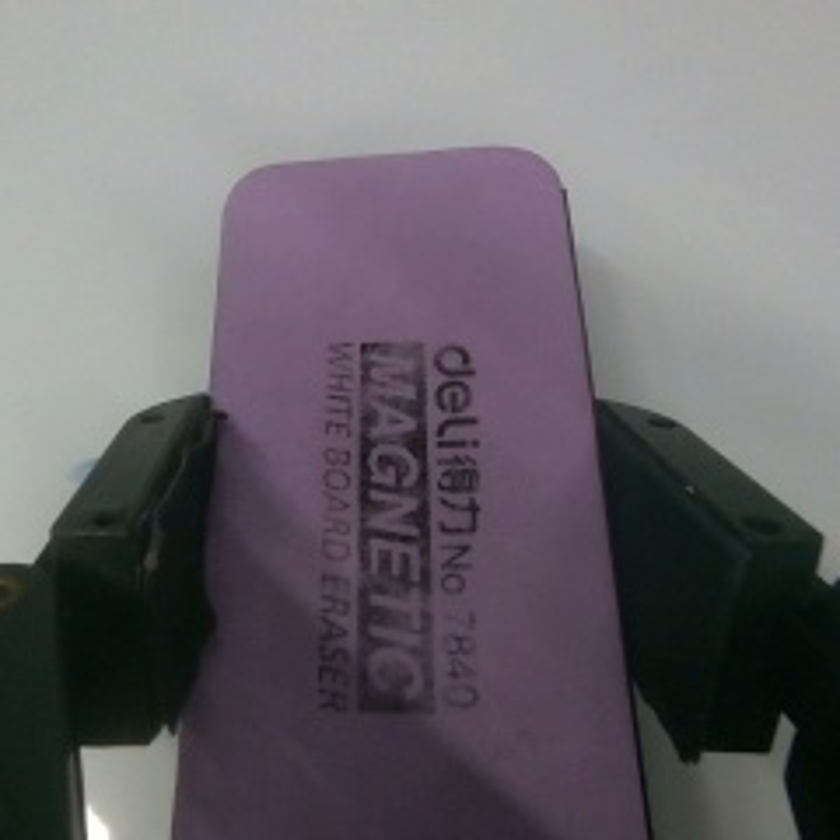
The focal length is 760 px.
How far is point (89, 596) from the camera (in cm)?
6.7
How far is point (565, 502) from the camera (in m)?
0.08
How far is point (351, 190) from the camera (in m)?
0.10
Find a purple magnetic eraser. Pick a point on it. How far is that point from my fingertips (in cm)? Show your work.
Where the fingertips would meet: at (381, 464), depth ≈ 11.2 cm
Purple magnetic eraser: at (407, 712), depth ≈ 7.5 cm
Forward = object depth - fingertip depth = 7.5 - 11.2 = -3.7 cm
Right of the fingertips ≈ 0.0 cm
Down from the fingertips ≈ 2.2 cm
Distance = √(forward² + right² + down²) = √((-3.7)² + 0.0² + 2.2²) = 4.3 cm
